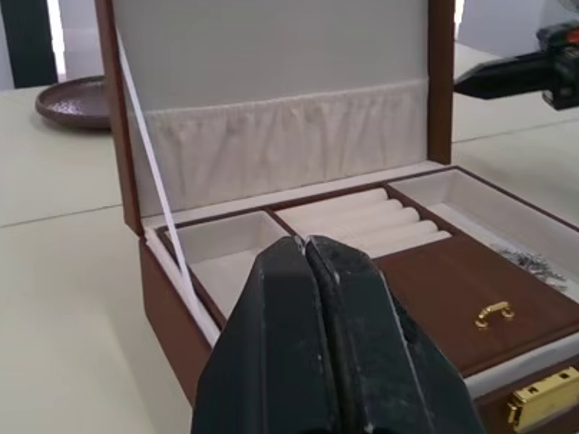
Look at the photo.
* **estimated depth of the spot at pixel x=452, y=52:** 38 centimeters
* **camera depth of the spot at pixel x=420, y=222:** 32 centimeters
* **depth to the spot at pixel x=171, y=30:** 31 centimeters
